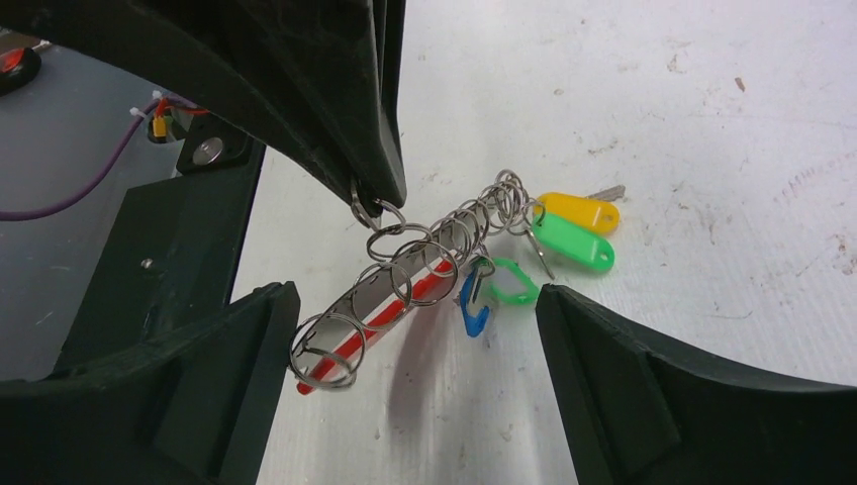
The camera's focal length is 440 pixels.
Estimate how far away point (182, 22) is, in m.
0.067
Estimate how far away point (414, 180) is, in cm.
30.6
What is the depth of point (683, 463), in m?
0.069
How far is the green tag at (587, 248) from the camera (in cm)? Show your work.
Actual span ≈ 4.5 cm
Endpoints: (538, 224), (614, 262)
Span in the image = √((614 - 538)² + (262 - 224)²) = 85 px
Distance = focal length · actual span / span in the image = 440 · 4.5 / 85 = 23.3 cm
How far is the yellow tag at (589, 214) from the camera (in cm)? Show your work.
Actual span ≈ 4.1 cm
Endpoints: (545, 205), (619, 221)
Span in the image = √((619 - 545)² + (221 - 205)²) = 76 px
Distance = focal length · actual span / span in the image = 440 · 4.1 / 76 = 23.7 cm
